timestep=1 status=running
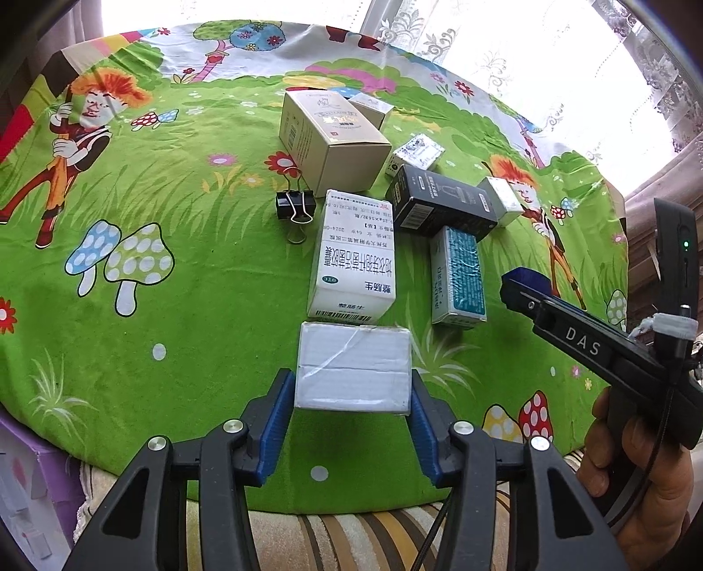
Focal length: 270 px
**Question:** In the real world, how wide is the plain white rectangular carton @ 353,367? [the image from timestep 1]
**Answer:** 4 cm

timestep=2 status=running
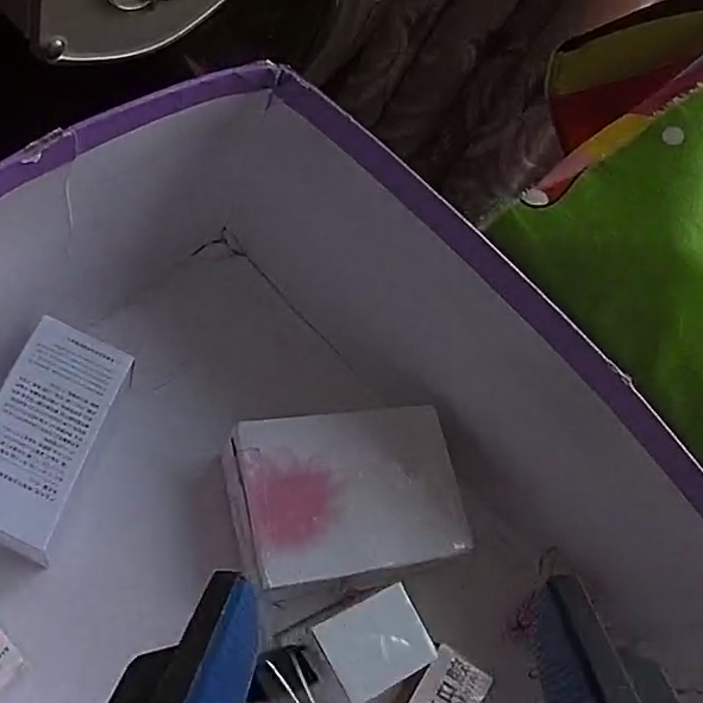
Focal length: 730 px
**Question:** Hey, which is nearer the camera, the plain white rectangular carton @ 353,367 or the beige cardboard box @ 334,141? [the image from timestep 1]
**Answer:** the plain white rectangular carton

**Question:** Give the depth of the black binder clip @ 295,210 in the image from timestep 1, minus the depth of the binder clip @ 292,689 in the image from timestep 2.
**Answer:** -10 cm

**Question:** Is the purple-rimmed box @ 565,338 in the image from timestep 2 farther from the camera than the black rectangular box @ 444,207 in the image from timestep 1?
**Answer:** yes

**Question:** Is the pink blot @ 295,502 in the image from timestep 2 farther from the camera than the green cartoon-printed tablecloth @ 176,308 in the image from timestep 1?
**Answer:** yes

